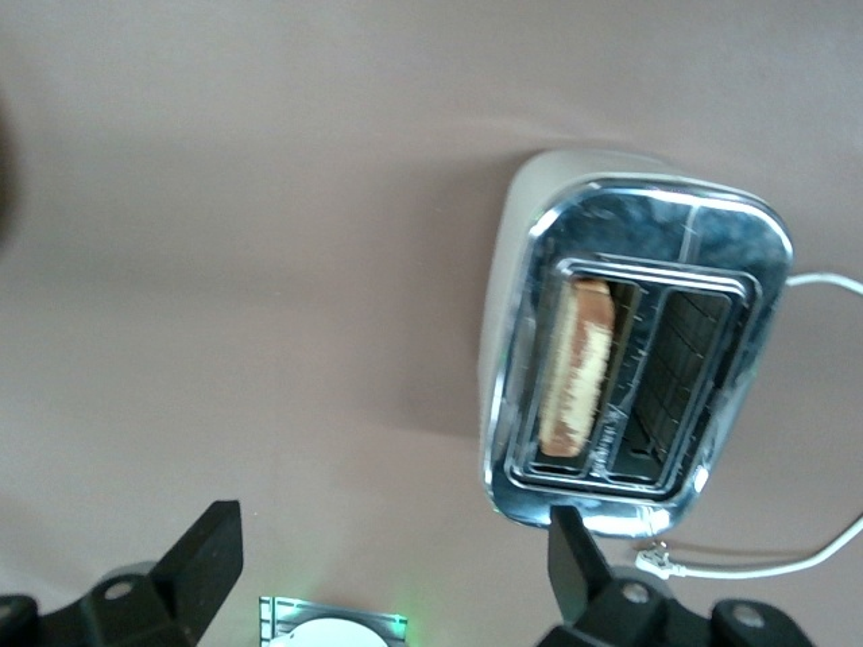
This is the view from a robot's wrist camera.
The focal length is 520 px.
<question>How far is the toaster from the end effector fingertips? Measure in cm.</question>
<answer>20.1 centimeters</answer>
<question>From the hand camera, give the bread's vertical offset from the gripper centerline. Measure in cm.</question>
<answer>Up: 2.2 centimeters</answer>
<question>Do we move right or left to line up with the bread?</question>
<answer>Right</answer>
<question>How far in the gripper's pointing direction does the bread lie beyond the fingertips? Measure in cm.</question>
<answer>12.9 centimeters</answer>
